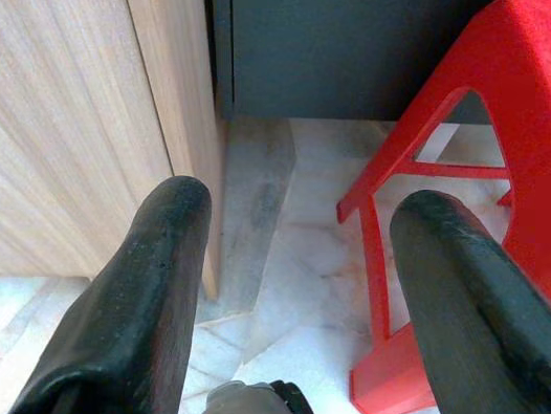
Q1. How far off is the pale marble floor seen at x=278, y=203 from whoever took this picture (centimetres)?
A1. 75.7 centimetres

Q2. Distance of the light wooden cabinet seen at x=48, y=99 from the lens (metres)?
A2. 0.256 metres

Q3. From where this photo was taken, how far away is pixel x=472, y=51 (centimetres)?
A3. 37.4 centimetres

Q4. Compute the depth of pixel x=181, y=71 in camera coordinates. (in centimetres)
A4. 27.7 centimetres

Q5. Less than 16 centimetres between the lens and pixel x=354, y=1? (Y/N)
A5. N

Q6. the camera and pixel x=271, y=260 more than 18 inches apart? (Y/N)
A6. Y

